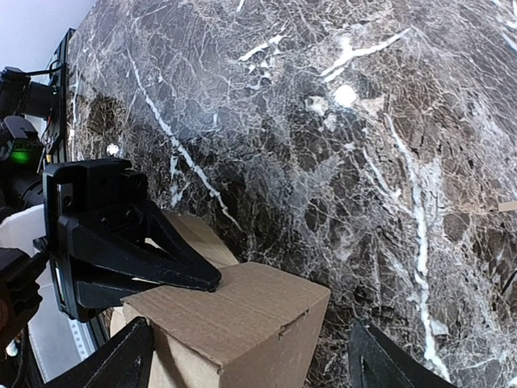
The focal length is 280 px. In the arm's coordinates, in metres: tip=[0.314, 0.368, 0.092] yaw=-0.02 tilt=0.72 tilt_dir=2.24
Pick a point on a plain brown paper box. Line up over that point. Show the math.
Plain brown paper box: at (246, 335)
Spot straight below the gripper: (252, 335)
Error right in the image ≈ -0.001 m
Error up in the image ≈ 0.001 m
Image right, in the arm's axes = (cos(yaw), sin(yaw)) = (cos(-0.02), sin(-0.02)) = (1.000, -0.020)
Image up, in the arm's axes = (-sin(yaw), cos(yaw)) = (0.020, 1.000)
Move = error right × image right + error up × image up = -0.001 × (1.000, -0.020) + 0.001 × (0.020, 1.000) = (-0.001, 0.001) m
Target = tip + move = (0.314, 0.368) + (-0.001, 0.001) = (0.313, 0.369) m
Distance to move = √((-0.001)² + 0.001²) = 0.001 m
Lined up already (within 0.02 m)? 0.001 < 0.02, so yes
